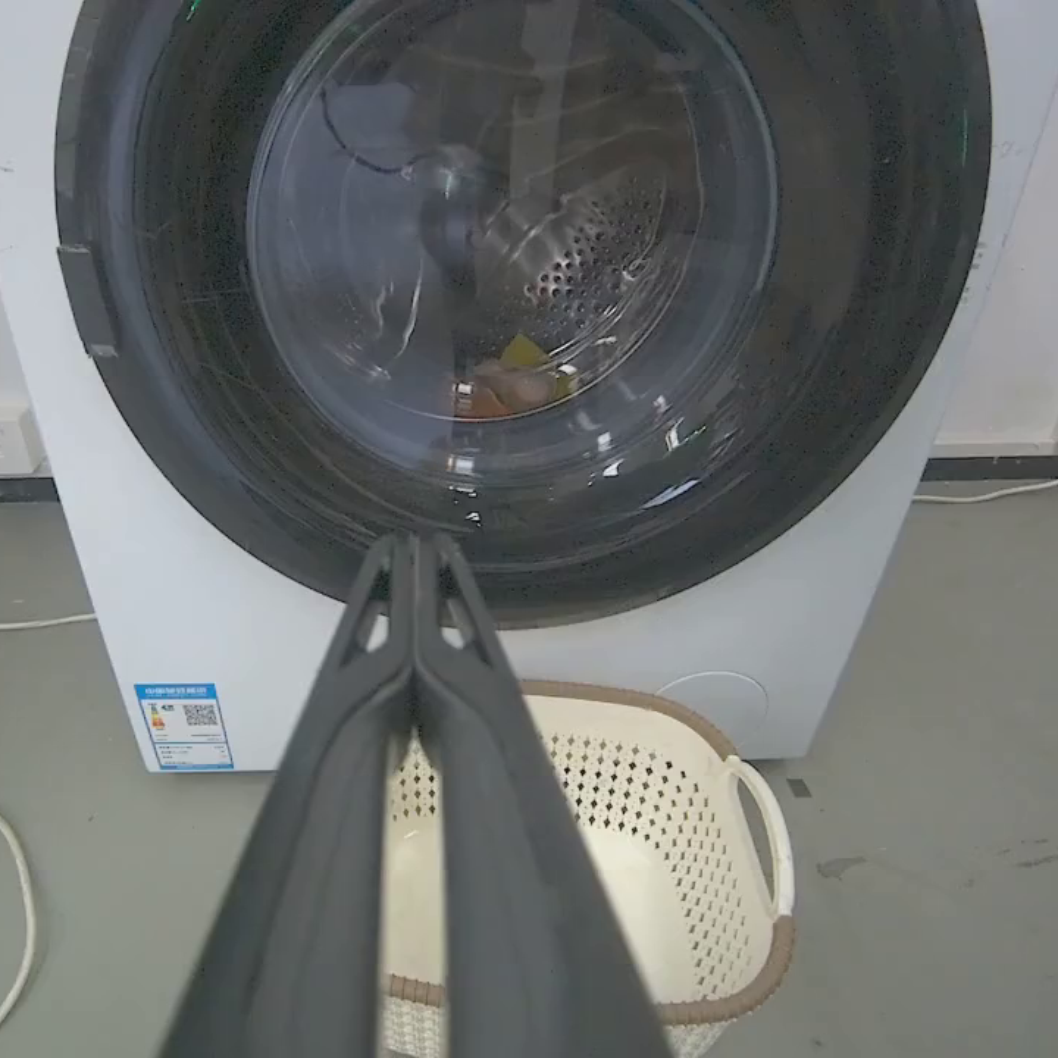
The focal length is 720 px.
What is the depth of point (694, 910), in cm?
54.3
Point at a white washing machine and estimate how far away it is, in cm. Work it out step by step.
Pixel: (490, 269)
Edge pixels: (28, 384), (951, 384)
Span in pixels = 951 - 28 = 923 px
Real span ~ 61.0 cm
Distance = focal length * real span / span in pixels = 720 * 61.0 / 923 = 47.6 cm
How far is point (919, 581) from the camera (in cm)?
93.5
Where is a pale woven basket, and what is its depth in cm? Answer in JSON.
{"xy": [659, 781], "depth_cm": 58.7}
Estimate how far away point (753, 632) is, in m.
0.583
